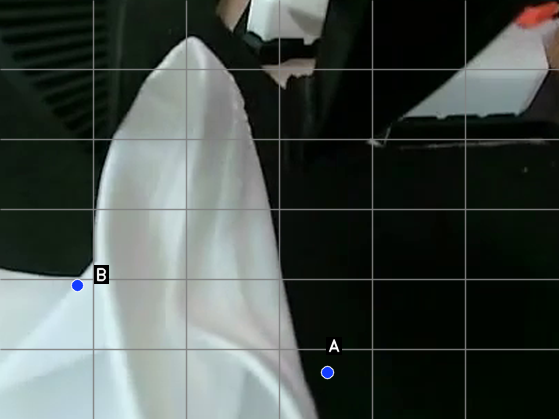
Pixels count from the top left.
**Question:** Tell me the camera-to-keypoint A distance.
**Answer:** about 0.132 m

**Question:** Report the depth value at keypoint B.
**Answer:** about 0.125 m

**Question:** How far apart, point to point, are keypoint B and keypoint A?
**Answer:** about 0.055 m

